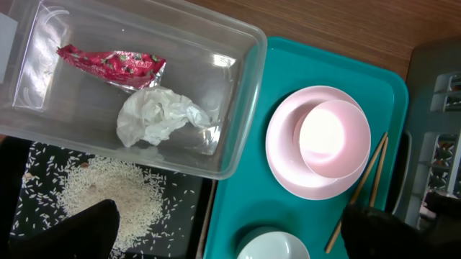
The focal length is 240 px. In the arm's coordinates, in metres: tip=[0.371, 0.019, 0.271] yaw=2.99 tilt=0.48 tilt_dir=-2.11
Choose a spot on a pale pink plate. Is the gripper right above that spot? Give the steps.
Pale pink plate: pixel (303, 183)
Where the gripper would land: (197, 148)
Gap right in the image ≈ 0.175 m
Gap up in the image ≈ -0.059 m
Image right, in the arm's axes = (cos(yaw), sin(yaw)) = (cos(2.99), sin(2.99)) = (-0.989, 0.151)
Image up, in the arm's axes = (-sin(yaw), cos(yaw)) = (-0.151, -0.989)
Move = gap right × image right + gap up × image up = 0.175 × (-0.989, 0.151) + (-0.059) × (-0.151, -0.989) = (-0.164, 0.085) m
Goal = tip + move = (0.371, 0.019) + (-0.164, 0.085) = (0.207, 0.104) m
Distance to move = √((-0.164)² + 0.085²) = 0.185 m
Lined up (within 0.02 m)? 0.185 ≥ 0.02, so no
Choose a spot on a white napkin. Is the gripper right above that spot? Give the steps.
White napkin: pixel (157, 111)
Where the gripper would land: (197, 148)
Gap right in the image ≈ -0.054 m
Gap up in the image ≈ 0.054 m
Image right, in the arm's axes = (cos(yaw), sin(yaw)) = (cos(2.99), sin(2.99)) = (-0.989, 0.151)
Image up, in the arm's axes = (-sin(yaw), cos(yaw)) = (-0.151, -0.989)
Move = gap right × image right + gap up × image up = -0.054 × (-0.989, 0.151) + 0.054 × (-0.151, -0.989) = (0.045, -0.062) m
Goal = tip + move = (0.371, 0.019) + (0.045, -0.062) = (0.416, -0.043) m
Distance to move = √(0.045² + (-0.062)²) = 0.077 m
Lined up (within 0.02 m)? 0.077 ≥ 0.02, so no
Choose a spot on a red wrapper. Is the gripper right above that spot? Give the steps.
Red wrapper: pixel (130, 70)
Where the gripper would land: (197, 148)
Gap right in the image ≈ -0.093 m
Gap up in the image ≈ 0.110 m
Image right, in the arm's axes = (cos(yaw), sin(yaw)) = (cos(2.99), sin(2.99)) = (-0.989, 0.151)
Image up, in the arm's axes = (-sin(yaw), cos(yaw)) = (-0.151, -0.989)
Move = gap right × image right + gap up × image up = -0.093 × (-0.989, 0.151) + 0.110 × (-0.151, -0.989) = (0.075, -0.123) m
Goal = tip + move = (0.371, 0.019) + (0.075, -0.123) = (0.446, -0.104) m
Distance to move = √(0.075² + (-0.123)²) = 0.144 m
Lined up (within 0.02 m)? 0.144 ≥ 0.02, so no
